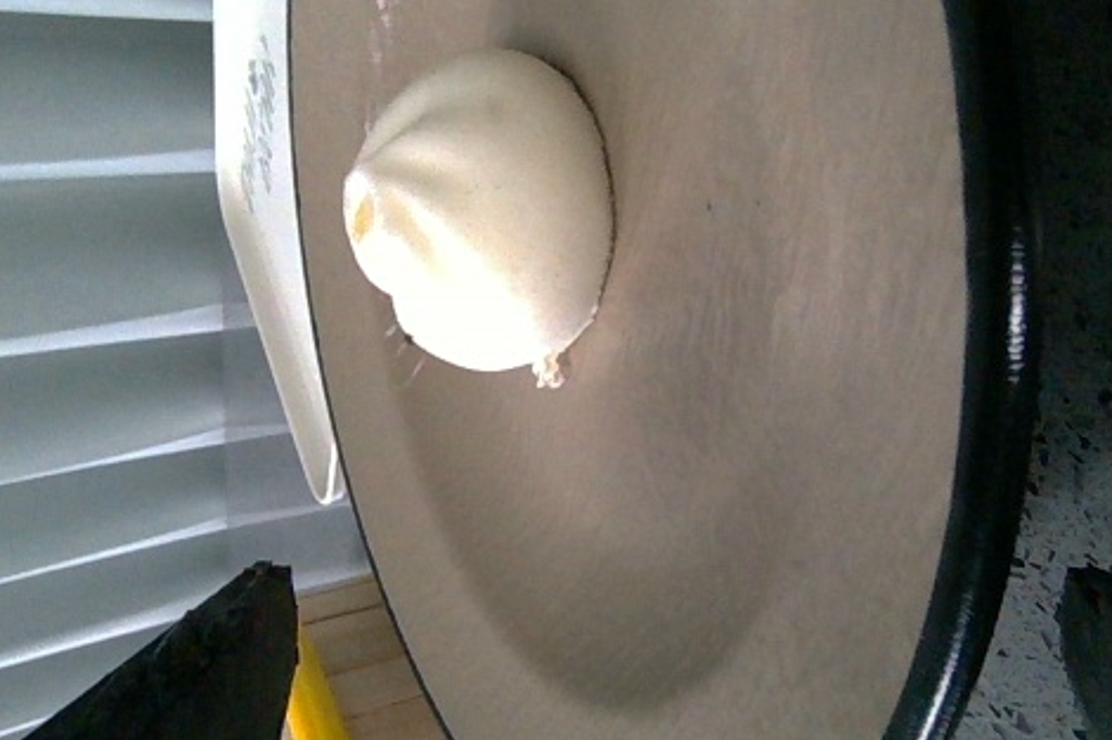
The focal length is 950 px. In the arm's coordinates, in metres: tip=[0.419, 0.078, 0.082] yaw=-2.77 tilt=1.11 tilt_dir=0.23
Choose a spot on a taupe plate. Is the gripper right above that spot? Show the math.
Taupe plate: pixel (696, 580)
Going straight down, the gripper lands at: (815, 544)
Offset right in the picture ≈ -0.035 m
Offset up in the picture ≈ -0.028 m
Picture right, in the arm's axes = (cos(yaw), sin(yaw)) = (cos(-2.77), sin(-2.77)) = (-0.932, -0.363)
Picture up, in the arm's axes = (-sin(yaw), cos(yaw)) = (0.363, -0.932)
Move = offset right × picture right + offset up × picture up = -0.035 × (-0.932, -0.363) + (-0.028) × (0.363, -0.932) = (0.022, 0.039) m
Goal = tip + move = (0.419, 0.078) + (0.022, 0.039) = (0.441, 0.117) m
Length of the move = √(0.022² + 0.039²) = 0.045 m
Lined up (within 0.02 m)? 0.045 ≥ 0.02, so no
